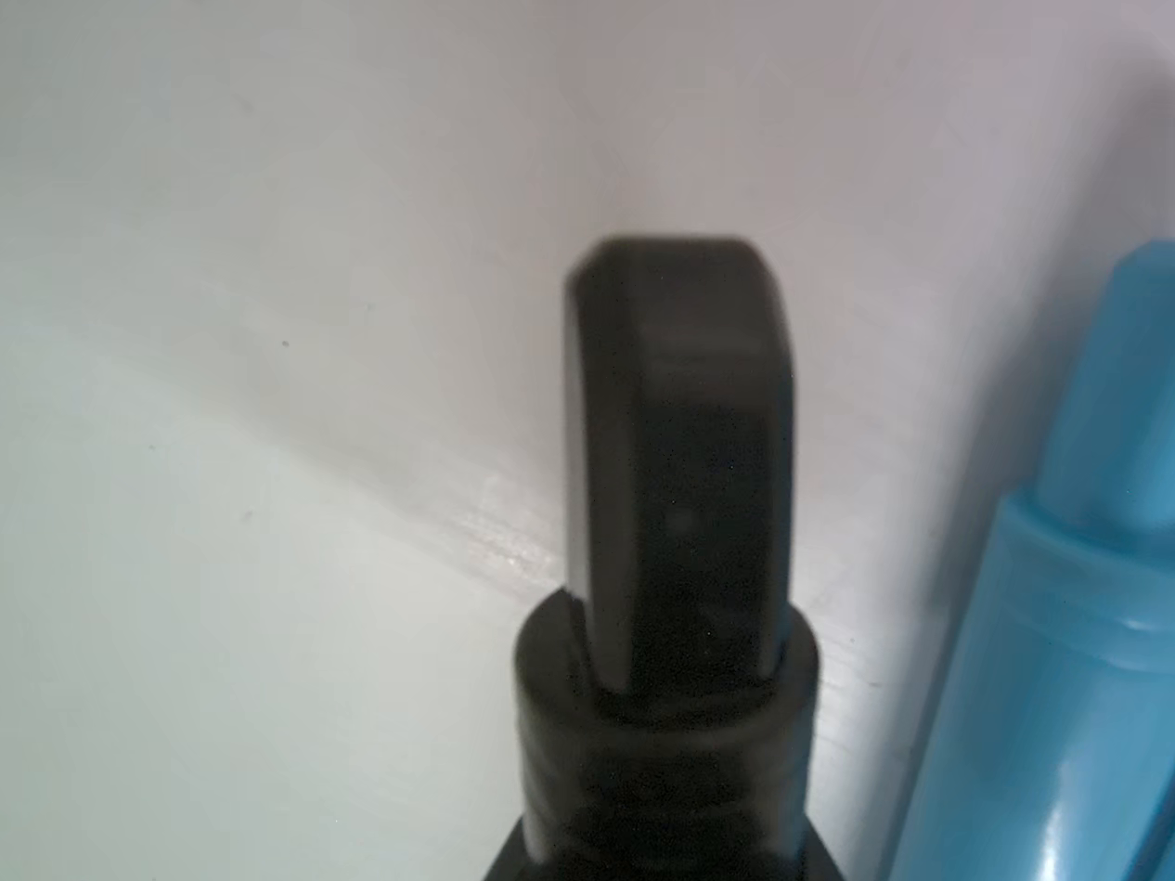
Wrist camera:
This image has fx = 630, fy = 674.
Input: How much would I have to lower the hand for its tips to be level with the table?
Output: 0.026 metres
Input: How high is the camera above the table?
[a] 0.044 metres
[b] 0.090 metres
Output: [b] 0.090 metres
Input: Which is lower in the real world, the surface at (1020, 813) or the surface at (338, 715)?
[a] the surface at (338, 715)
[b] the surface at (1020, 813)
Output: [a] the surface at (338, 715)
